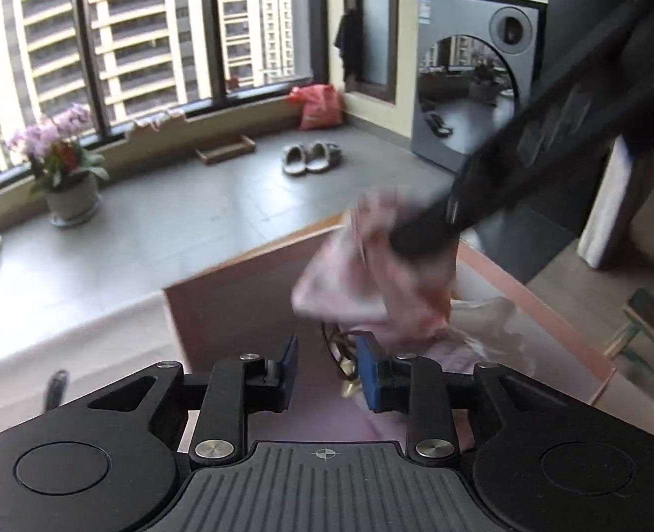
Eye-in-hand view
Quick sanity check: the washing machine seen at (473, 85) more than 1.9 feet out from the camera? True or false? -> true
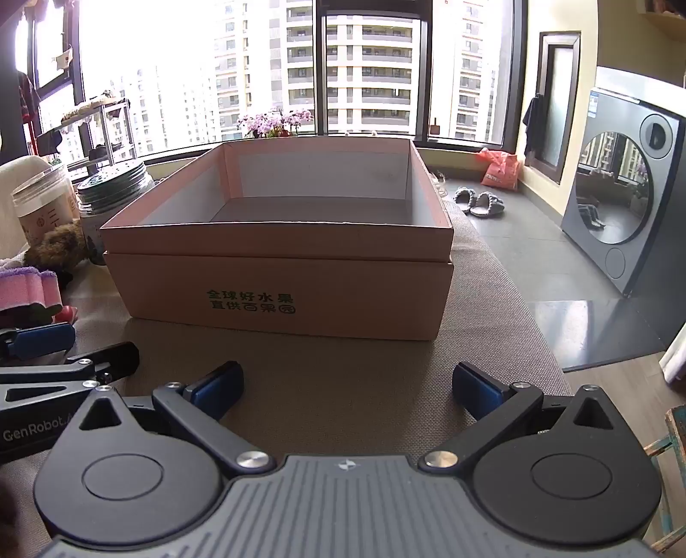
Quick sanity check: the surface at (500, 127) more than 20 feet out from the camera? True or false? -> false
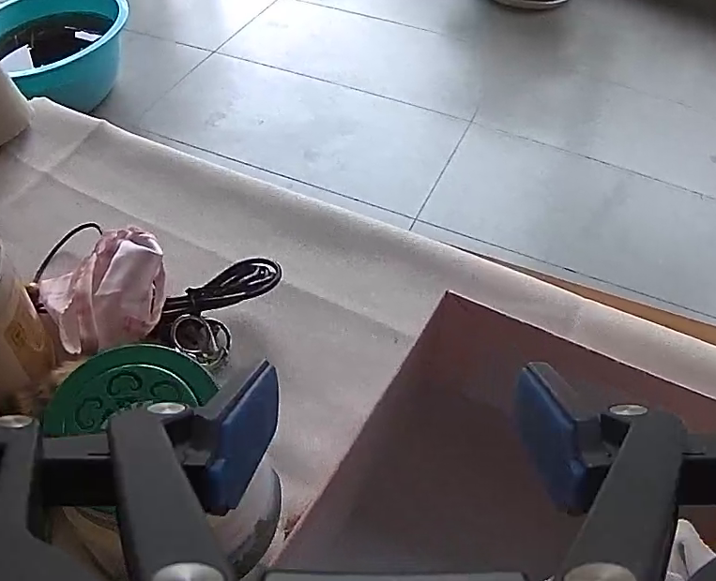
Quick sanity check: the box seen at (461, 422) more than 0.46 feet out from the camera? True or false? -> true
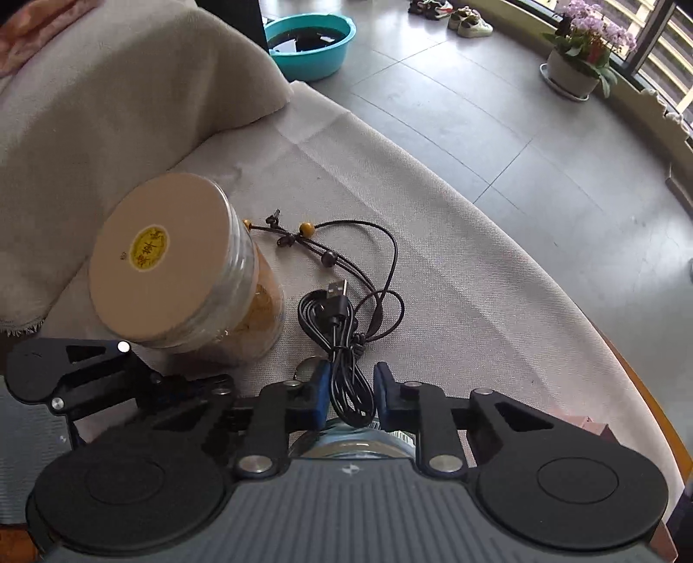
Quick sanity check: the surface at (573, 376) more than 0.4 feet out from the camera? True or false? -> true
